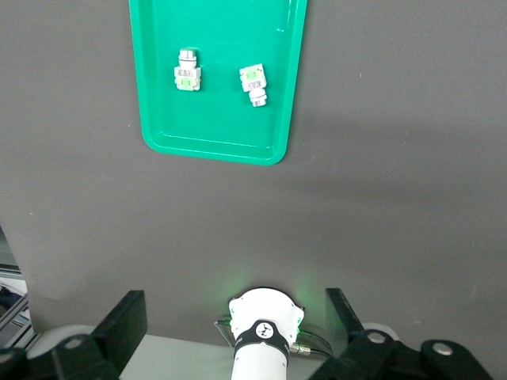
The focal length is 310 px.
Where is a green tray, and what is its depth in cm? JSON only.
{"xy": [214, 123], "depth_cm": 57.2}
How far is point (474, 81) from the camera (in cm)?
48.5
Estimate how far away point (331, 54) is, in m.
0.49
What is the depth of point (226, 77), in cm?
53.0
